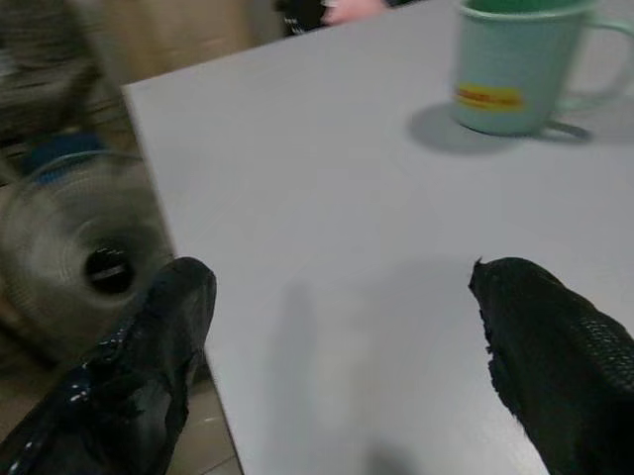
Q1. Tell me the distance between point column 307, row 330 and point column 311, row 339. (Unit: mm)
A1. 6 millimeters

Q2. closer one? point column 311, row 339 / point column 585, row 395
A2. point column 585, row 395

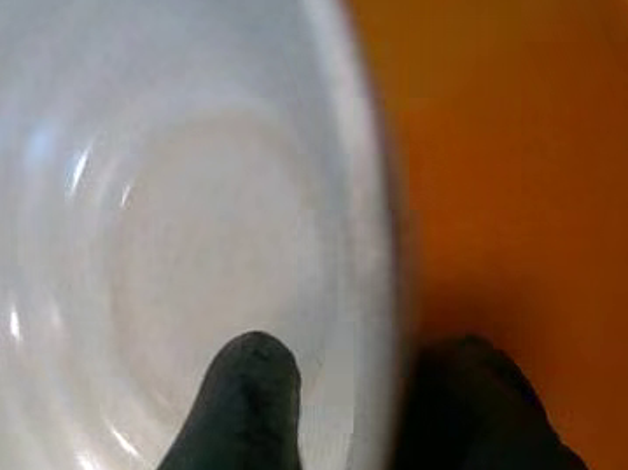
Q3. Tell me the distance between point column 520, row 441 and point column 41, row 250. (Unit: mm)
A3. 130 millimeters

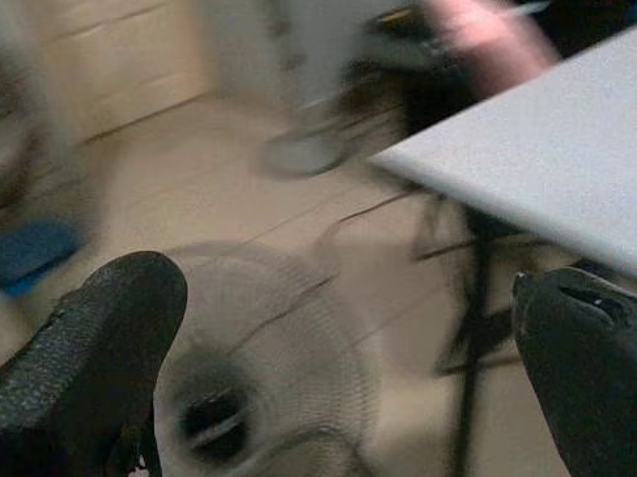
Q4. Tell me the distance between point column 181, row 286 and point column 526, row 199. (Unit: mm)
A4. 313 millimeters

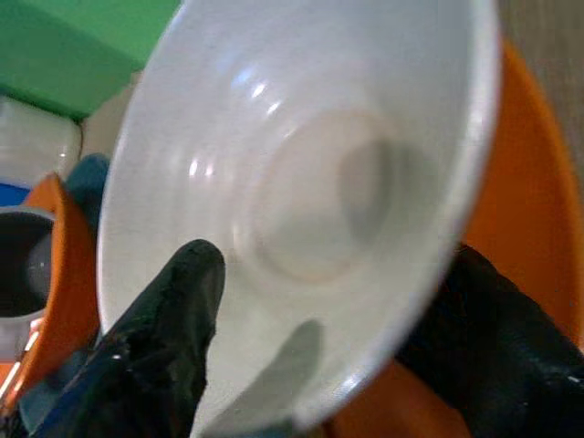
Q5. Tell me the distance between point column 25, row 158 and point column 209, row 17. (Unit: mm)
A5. 420 millimeters

